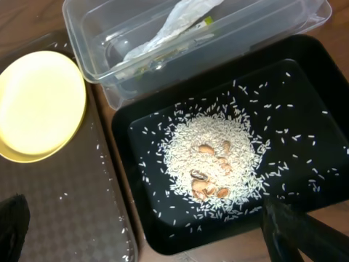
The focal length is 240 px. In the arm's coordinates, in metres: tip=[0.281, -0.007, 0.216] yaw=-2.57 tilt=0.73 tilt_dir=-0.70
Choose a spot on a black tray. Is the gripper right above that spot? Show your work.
Black tray: pixel (318, 95)
Spot straight below the gripper: (186, 200)
Error right in the picture ≈ 0.168 m
Error up in the picture ≈ 0.128 m
Picture right, in the arm's axes = (cos(yaw), sin(yaw)) = (cos(-2.57), sin(-2.57)) = (-0.841, -0.541)
Picture up, in the arm's axes = (-sin(yaw), cos(yaw)) = (0.541, -0.841)
Move = error right * picture right + error up * picture up = 0.168 * (-0.841, -0.541) + 0.128 * (0.541, -0.841) = (-0.072, -0.199) m
Target = tip + move = (0.281, -0.007) + (-0.072, -0.199) = (0.209, -0.206) m
Length of the move = sqrt((-0.072)^2 + (-0.199)^2) = 0.212 m
Lined up (within 0.02 m)? 0.212 >= 0.02, so no
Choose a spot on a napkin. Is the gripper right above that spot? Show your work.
Napkin: pixel (173, 30)
Spot straight below the gripper: (186, 200)
Error right in the picture ≈ -0.005 m
Error up in the picture ≈ 0.223 m
Picture right, in the arm's axes = (cos(yaw), sin(yaw)) = (cos(-2.57), sin(-2.57)) = (-0.841, -0.541)
Picture up, in the arm's axes = (-sin(yaw), cos(yaw)) = (0.541, -0.841)
Move = error right * picture right + error up * picture up = -0.005 * (-0.841, -0.541) + 0.223 * (0.541, -0.841) = (0.125, -0.185) m
Target = tip + move = (0.281, -0.007) + (0.125, -0.185) = (0.406, -0.192) m
Length of the move = sqrt(0.125^2 + (-0.185)^2) = 0.223 m
Lined up (within 0.02 m)? 0.223 >= 0.02, so no
